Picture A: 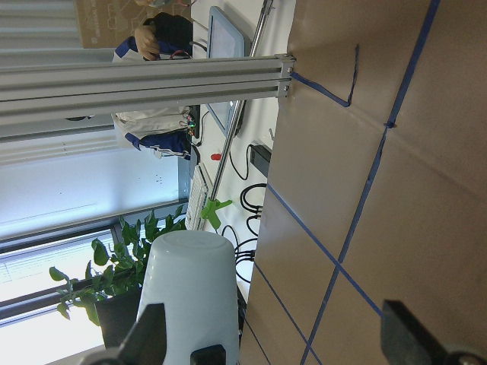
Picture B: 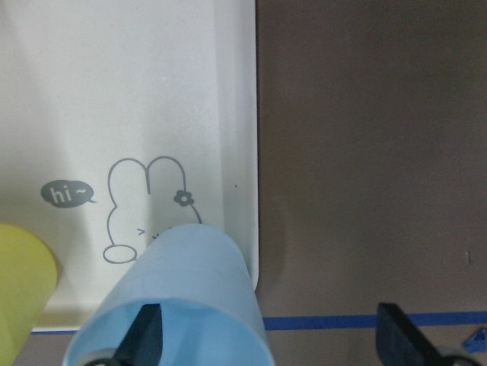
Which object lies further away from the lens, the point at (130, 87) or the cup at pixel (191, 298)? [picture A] The point at (130, 87)
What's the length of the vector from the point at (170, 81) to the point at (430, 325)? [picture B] 216 millimetres
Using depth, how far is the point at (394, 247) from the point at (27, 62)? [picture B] 219 millimetres
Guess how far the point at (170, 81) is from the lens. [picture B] 174 millimetres
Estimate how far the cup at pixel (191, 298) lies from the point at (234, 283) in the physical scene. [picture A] 37 millimetres
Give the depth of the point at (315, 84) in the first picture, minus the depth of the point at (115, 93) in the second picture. 359 millimetres
